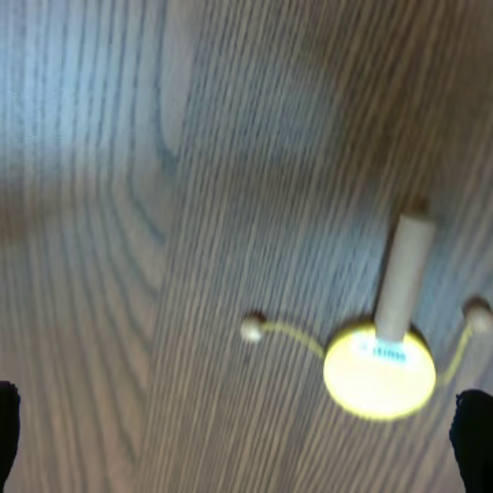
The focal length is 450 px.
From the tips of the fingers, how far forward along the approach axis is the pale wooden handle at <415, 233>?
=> 94 millimetres
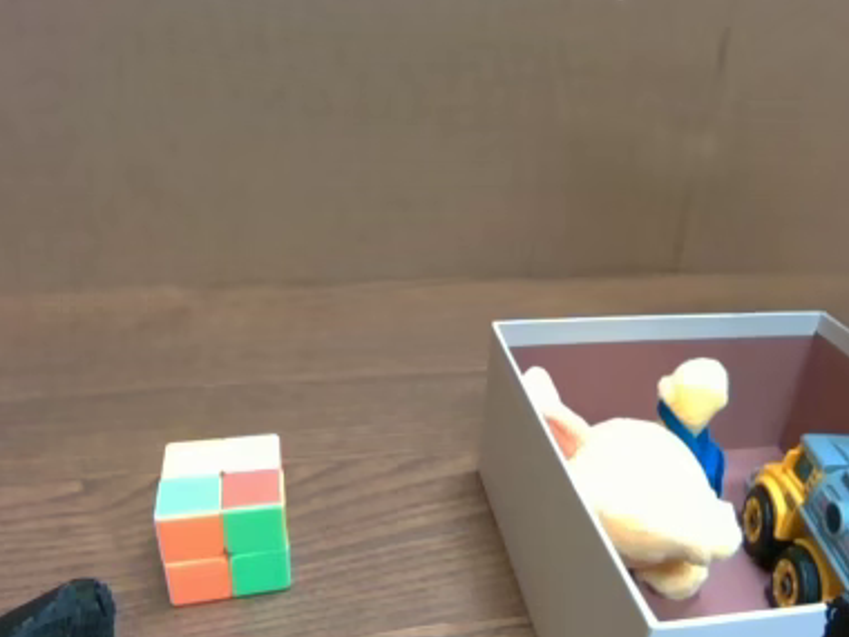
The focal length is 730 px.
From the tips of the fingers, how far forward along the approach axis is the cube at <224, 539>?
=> 159 millimetres
